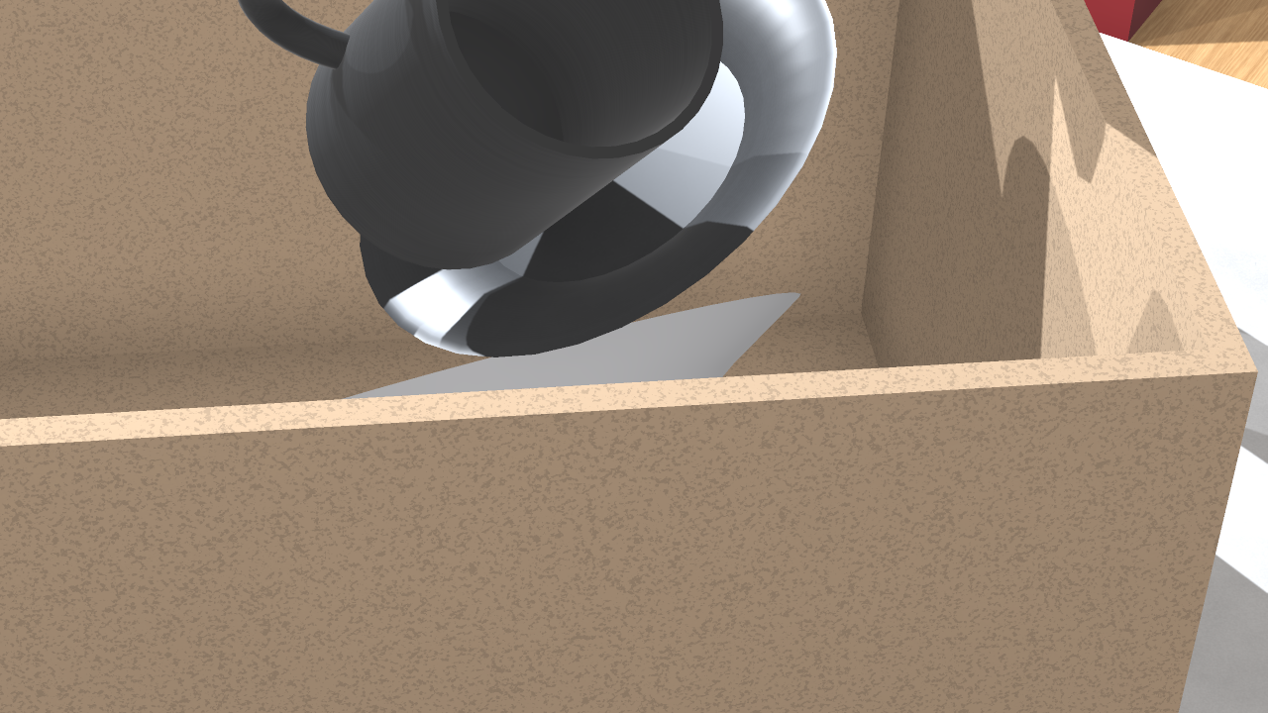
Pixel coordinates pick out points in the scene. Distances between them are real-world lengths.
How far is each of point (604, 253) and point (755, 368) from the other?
20.3cm

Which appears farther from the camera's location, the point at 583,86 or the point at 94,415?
the point at 583,86

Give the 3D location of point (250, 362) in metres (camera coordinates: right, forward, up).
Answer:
(-0.126, 1.005, -0.002)

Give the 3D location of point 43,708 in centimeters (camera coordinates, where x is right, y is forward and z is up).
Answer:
(-13.4, 69.5, -8.0)

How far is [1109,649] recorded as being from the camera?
2.412ft

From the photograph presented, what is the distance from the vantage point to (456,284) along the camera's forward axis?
832 mm

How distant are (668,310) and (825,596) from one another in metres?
0.33

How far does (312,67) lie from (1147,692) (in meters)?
0.34

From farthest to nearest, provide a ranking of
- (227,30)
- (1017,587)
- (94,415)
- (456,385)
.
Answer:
(227,30) > (456,385) > (1017,587) > (94,415)

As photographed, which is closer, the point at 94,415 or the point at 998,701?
the point at 94,415

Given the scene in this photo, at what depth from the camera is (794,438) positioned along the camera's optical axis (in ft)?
2.22

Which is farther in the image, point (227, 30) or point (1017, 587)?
point (227, 30)

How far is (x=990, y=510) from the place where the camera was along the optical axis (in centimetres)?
69.9

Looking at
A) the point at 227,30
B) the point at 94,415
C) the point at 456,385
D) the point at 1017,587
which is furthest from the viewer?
the point at 227,30

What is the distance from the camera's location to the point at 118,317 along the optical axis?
996mm

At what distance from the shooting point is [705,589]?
27.64 inches

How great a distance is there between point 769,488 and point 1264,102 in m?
0.53

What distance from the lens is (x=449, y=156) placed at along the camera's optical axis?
0.76m

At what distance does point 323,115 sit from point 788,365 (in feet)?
0.85

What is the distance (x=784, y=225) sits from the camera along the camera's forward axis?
39.85 inches

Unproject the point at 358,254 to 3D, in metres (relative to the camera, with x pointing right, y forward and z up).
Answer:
(-0.089, 0.994, 0.033)

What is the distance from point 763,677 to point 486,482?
95 millimetres

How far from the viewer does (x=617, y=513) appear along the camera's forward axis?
683 mm
